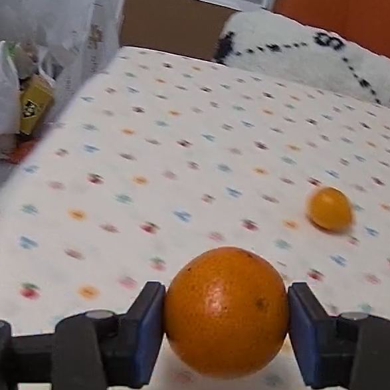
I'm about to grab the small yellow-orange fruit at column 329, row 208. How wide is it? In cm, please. Close to 2.8 cm.
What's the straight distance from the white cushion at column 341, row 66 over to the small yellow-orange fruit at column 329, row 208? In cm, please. roughly 50.6 cm
